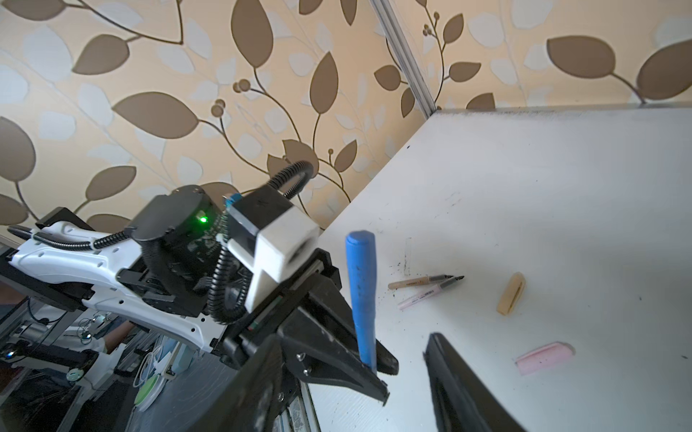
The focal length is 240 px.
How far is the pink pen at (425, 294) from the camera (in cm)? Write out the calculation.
Physical span: about 11.9 cm
Edge pixels: (398, 307), (463, 276)
Span in pixels = sqrt((463 - 398)^2 + (307 - 276)^2) = 72 px
Distance = focal length * physical span / span in pixels = 240 * 11.9 / 72 = 39.7 cm
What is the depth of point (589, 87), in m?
0.46
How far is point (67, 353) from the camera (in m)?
0.96
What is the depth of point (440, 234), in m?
0.47
